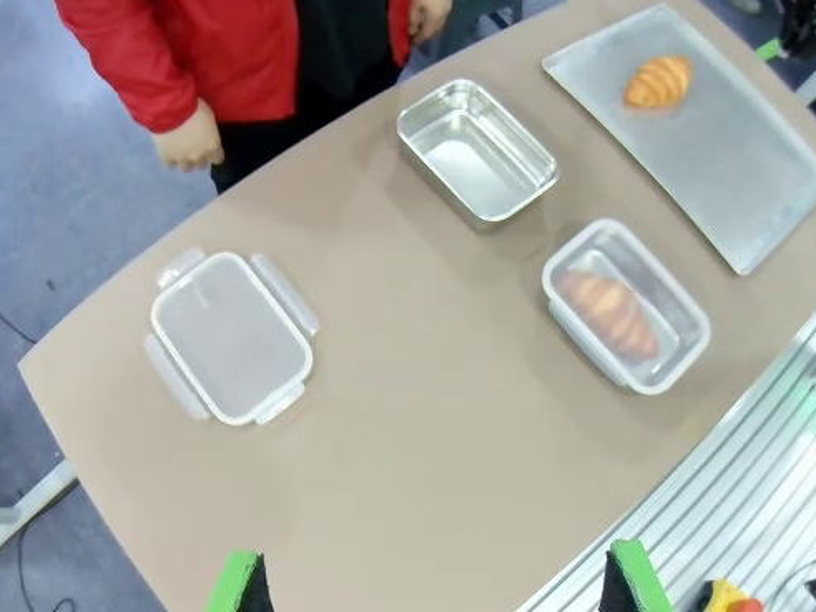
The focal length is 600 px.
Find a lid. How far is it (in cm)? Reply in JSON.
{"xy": [235, 345], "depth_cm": 64.6}
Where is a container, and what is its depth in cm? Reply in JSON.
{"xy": [491, 168], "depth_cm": 71.8}
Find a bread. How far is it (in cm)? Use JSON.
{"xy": [660, 82], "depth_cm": 73.2}
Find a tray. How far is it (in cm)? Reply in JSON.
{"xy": [723, 152], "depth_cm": 76.4}
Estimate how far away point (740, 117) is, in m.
0.782
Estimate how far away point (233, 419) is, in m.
0.625
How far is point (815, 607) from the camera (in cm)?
79.9
